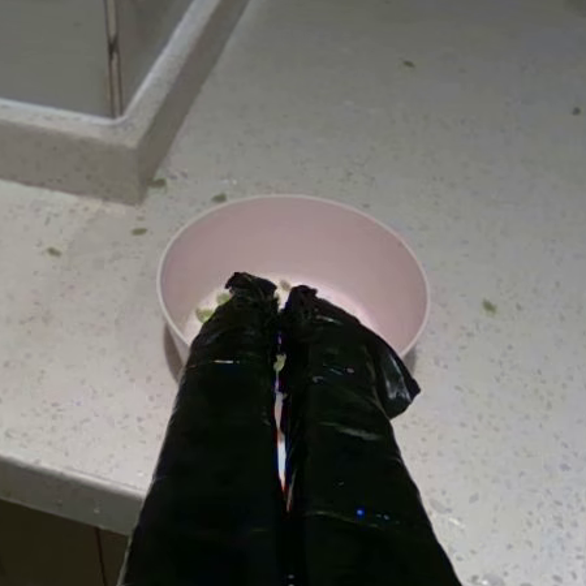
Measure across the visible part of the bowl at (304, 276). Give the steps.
Real size ~ 12.3 cm
Edges: (155, 278), (423, 275)
Size in pixels = sqrt((423 - 155)**2 + (278 - 275)**2) = 268 px
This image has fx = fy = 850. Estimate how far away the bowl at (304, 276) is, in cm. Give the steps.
Depth = focal length * real size / size in pixels = 850 * 12.3 / 268 = 39.0 cm
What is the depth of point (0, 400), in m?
0.39
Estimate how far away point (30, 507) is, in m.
0.39
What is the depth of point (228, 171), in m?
0.50
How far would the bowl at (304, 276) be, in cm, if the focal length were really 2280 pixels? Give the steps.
Depth = focal length * real size / size in pixels = 2280 * 12.3 / 268 = 104.6 cm
